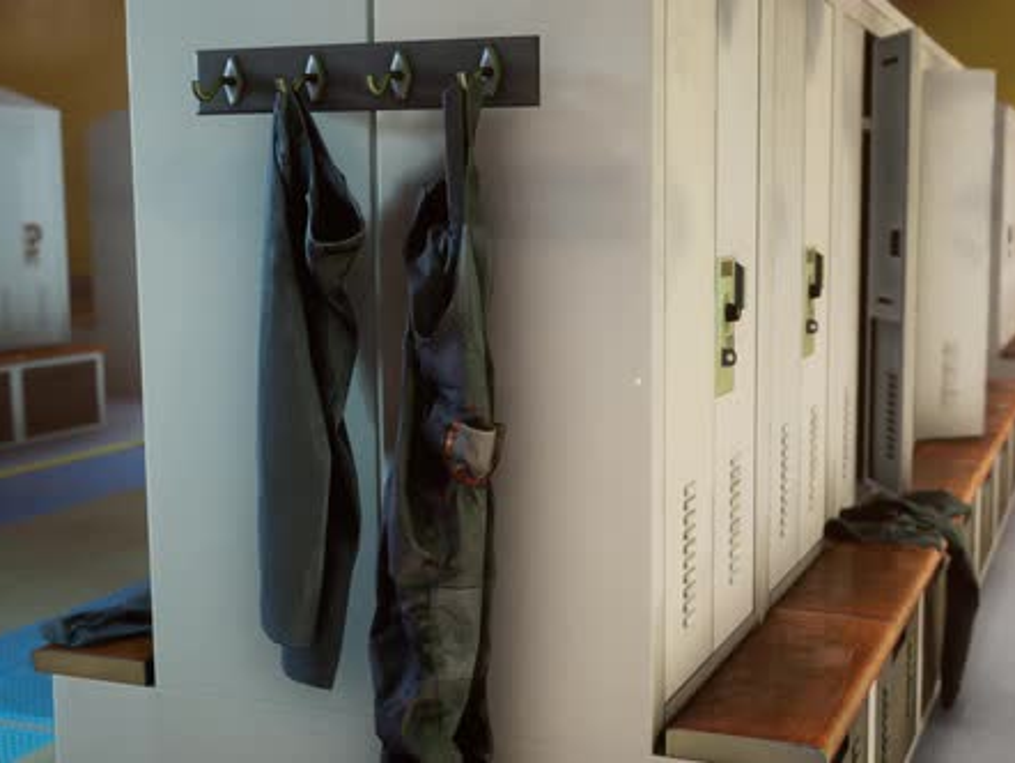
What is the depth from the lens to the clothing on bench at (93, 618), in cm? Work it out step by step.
Opposite edges: (41, 632), (151, 609)
Actual size across the line of sight ≈ 27.5 cm
Apparent size = √((151 − 41)² + (632 − 609)²) = 112 px
Focal length ≈ 1350 px
Depth = focal length × actual size / apparent size = 1350 × 27.5 / 112 = 331.5 cm
